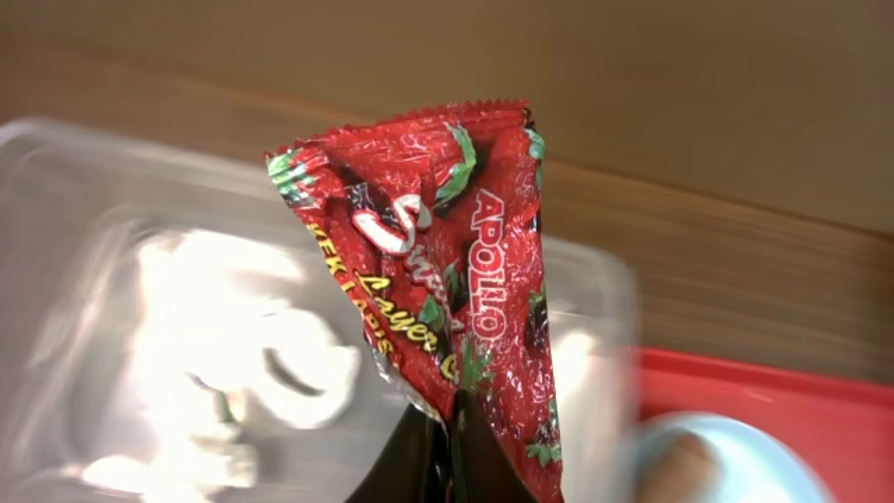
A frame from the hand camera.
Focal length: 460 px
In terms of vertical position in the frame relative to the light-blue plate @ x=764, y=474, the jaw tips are further up.
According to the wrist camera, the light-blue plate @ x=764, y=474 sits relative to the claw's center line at 20 cm down.
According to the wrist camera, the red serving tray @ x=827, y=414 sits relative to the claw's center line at 18 cm down.
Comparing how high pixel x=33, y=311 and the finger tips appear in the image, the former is higher.
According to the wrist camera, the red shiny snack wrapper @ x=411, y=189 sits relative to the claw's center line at 4 cm up.
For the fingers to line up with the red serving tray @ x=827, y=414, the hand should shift 28 cm to the right.
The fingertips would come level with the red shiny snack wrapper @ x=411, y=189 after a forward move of 2 cm.
